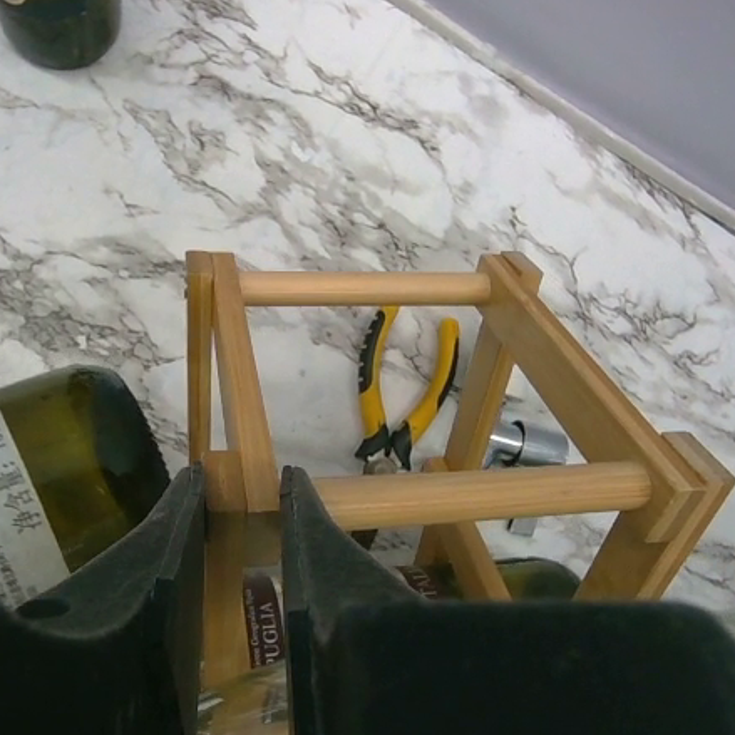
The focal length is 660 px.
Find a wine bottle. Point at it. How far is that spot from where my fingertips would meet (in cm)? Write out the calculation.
Where the fingertips would meet: pixel (250, 483), depth ≈ 14.9 cm
Wine bottle: pixel (61, 30), depth ≈ 36.3 cm
Ahead = object depth - fingertip depth = 36.3 - 14.9 = 21.4 cm
Right of the fingertips ≈ -11.5 cm
Down from the fingertips ≈ -22.4 cm
Straight-line distance = √(ahead² + right² + down²) = √(21.4² + (-11.5)² + (-22.4)²) = 33.0 cm
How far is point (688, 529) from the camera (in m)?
0.17
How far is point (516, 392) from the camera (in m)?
0.41
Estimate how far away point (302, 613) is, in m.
0.07
